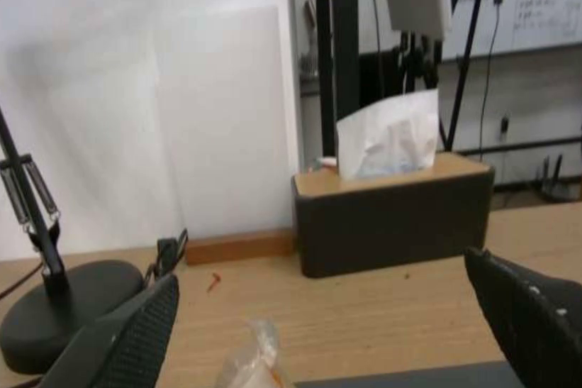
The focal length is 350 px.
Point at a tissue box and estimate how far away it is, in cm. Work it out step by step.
Position in the image: (390, 211)
Edge pixels: (295, 227), (491, 200)
Span in the image = √((491 - 295)² + (227 - 200)²) = 198 px
Real span ≈ 23.8 cm
Distance = focal length · real span / span in the image = 350 · 23.8 / 198 = 42.1 cm
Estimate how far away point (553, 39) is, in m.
2.065
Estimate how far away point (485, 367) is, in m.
0.282
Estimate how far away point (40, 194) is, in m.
0.387
